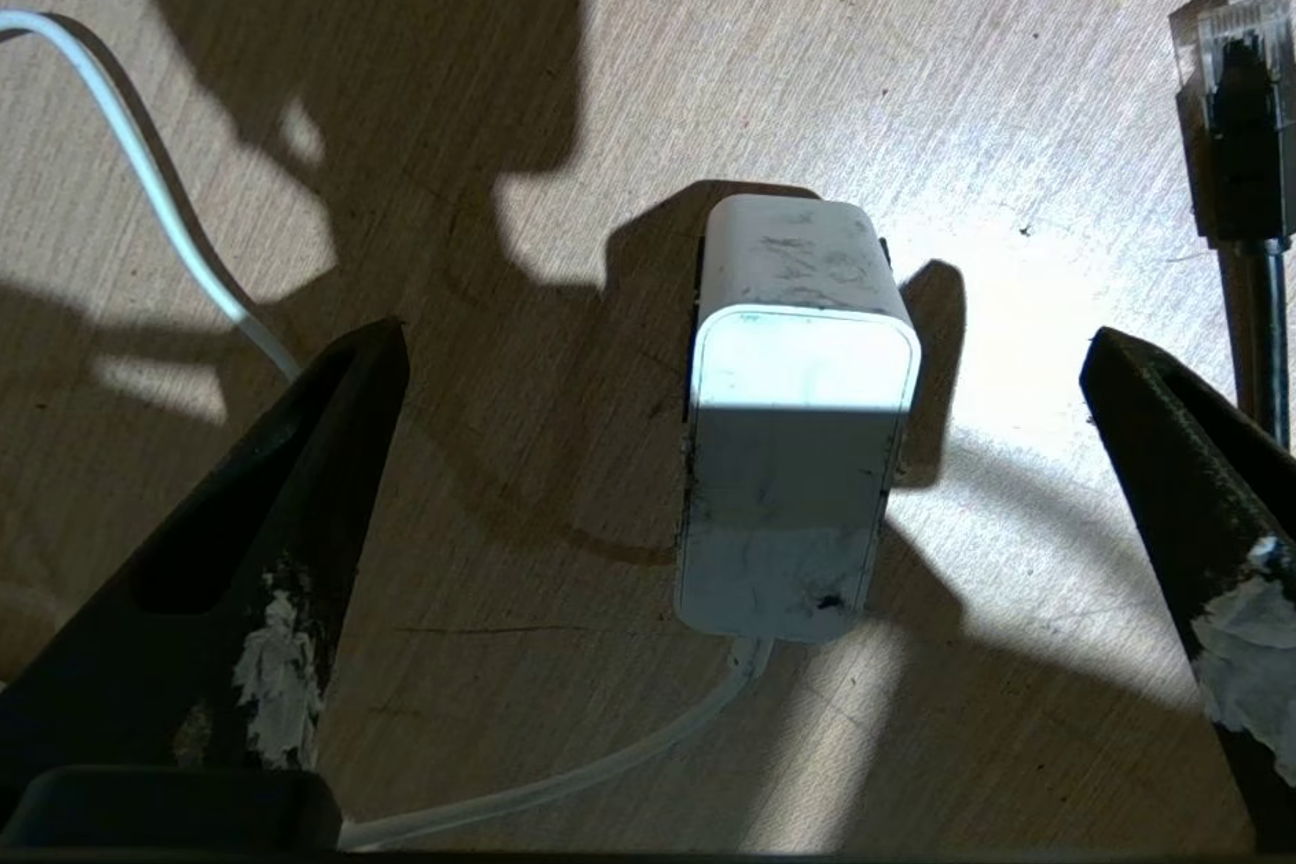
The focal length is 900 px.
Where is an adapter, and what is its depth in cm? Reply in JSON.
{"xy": [808, 346], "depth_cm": 10.4}
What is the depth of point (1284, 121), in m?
0.147
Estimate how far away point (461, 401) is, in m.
0.172
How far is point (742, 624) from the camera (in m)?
0.125
